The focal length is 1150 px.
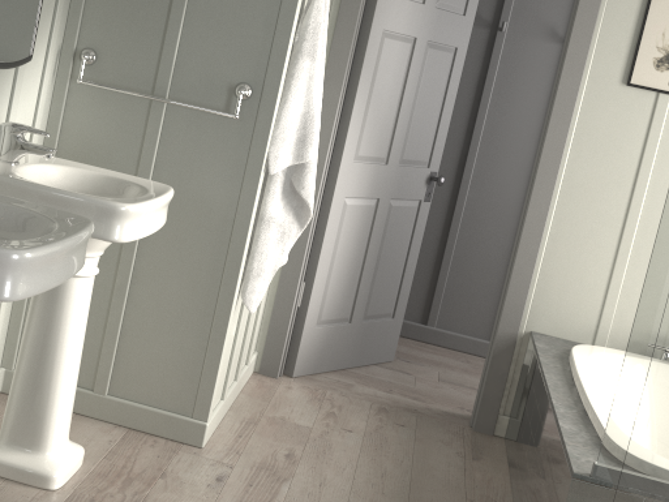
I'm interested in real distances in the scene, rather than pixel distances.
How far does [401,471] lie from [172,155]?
141 cm

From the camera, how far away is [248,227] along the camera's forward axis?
3.84m

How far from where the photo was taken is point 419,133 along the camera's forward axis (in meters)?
5.28

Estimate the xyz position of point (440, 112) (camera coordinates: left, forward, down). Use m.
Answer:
(-0.49, 5.39, -0.64)

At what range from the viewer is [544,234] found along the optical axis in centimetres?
476

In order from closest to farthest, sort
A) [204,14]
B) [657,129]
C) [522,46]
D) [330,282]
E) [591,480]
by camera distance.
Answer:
[591,480], [204,14], [657,129], [330,282], [522,46]

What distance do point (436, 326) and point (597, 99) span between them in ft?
6.26

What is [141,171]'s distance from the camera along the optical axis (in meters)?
3.84

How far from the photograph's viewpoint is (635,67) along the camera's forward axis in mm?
4617

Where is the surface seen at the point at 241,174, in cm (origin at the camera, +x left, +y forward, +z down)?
(31, 382, -26)

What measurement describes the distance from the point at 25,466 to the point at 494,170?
337 centimetres

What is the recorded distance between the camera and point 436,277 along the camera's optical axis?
6.16 m

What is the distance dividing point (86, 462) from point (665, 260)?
1851 mm

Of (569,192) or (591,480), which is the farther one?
(569,192)

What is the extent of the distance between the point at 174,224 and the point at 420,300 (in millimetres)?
2554

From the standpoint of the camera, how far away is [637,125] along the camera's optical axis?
4.66 meters

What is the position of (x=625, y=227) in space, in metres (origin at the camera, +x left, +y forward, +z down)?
(-1.15, 4.72, -0.10)

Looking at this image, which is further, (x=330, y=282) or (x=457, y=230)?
(x=457, y=230)

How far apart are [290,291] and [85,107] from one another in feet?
4.60

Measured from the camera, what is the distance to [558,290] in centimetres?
480

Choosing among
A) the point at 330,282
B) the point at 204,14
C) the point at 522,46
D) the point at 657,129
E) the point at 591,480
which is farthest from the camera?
the point at 522,46

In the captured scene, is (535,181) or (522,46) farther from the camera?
(522,46)

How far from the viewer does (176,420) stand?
13.0 feet
